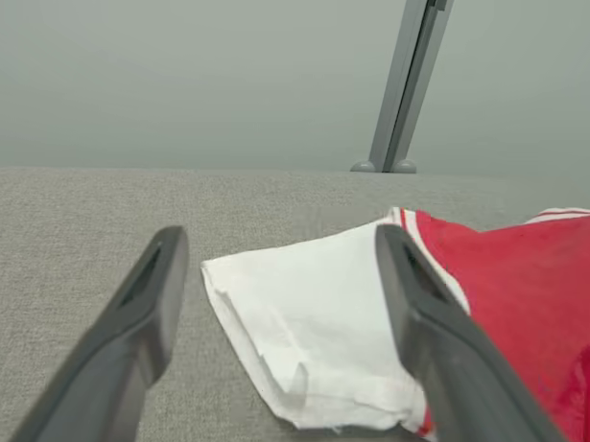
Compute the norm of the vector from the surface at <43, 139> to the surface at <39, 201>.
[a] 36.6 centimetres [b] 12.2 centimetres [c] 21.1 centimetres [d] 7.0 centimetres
[a]
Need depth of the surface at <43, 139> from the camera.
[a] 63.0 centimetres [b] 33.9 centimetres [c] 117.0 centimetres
[a]
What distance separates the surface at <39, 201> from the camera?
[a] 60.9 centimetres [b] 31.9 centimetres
[b]
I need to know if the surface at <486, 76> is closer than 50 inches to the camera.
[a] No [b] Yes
[b]
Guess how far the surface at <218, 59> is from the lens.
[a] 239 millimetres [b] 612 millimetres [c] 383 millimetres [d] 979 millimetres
[b]
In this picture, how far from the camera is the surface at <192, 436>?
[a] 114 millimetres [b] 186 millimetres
[b]
